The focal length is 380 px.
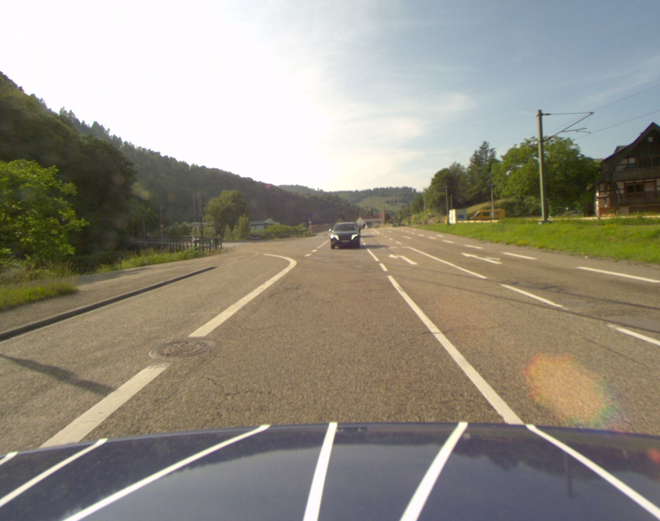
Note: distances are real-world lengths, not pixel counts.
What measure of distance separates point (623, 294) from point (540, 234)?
47.6ft

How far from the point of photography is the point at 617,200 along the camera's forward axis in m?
37.0

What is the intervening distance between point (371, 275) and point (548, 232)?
14.2m

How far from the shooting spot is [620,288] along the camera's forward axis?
8904mm

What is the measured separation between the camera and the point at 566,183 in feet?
161

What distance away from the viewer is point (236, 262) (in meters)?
18.5

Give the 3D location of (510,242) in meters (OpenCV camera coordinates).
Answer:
(10.38, -1.07, 21.86)

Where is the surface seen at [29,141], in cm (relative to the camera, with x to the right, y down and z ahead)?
(-5538, -2208, 6990)

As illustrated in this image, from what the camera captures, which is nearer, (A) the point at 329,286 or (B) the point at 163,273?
(A) the point at 329,286

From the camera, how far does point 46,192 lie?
19329mm

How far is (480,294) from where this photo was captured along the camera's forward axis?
28.0ft

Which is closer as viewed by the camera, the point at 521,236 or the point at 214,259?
the point at 214,259

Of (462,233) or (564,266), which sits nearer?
(564,266)

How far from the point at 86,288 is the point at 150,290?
3.05 meters

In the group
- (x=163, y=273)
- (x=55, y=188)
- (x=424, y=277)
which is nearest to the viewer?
(x=424, y=277)

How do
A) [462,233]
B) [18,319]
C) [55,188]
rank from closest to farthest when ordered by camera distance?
[18,319] → [55,188] → [462,233]

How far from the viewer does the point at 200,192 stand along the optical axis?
36784 mm

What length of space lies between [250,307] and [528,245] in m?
16.7

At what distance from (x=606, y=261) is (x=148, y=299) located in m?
14.3

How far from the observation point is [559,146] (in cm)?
4978

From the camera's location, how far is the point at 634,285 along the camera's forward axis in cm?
913

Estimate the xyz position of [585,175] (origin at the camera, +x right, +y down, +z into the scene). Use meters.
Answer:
(33.38, -11.13, 48.98)

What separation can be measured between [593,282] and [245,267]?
12.1 m
